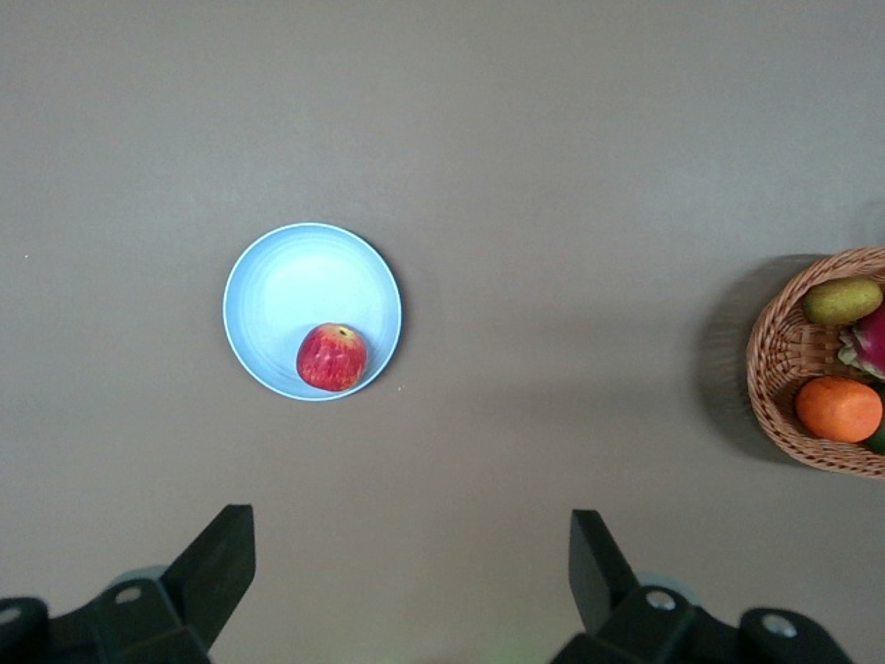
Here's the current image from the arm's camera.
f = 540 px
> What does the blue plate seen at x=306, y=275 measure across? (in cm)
Approximately 19.7 cm
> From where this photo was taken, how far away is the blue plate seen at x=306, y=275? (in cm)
Approximately 60.6 cm
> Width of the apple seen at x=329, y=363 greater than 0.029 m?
Yes
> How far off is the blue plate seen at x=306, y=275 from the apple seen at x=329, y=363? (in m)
Approximately 0.113 m
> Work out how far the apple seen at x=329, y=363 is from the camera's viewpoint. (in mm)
Approximately 560 mm
